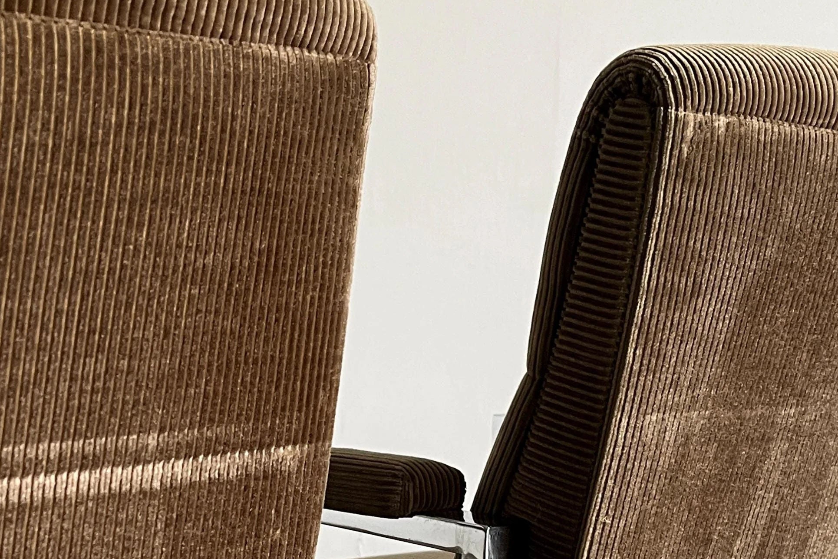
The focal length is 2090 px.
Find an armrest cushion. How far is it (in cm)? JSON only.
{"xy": [393, 484], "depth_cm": 131.5}
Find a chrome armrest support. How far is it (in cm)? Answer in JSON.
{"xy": [416, 530], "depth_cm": 133.4}
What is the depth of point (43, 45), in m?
0.923
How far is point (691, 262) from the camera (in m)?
1.198
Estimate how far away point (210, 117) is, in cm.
97.7
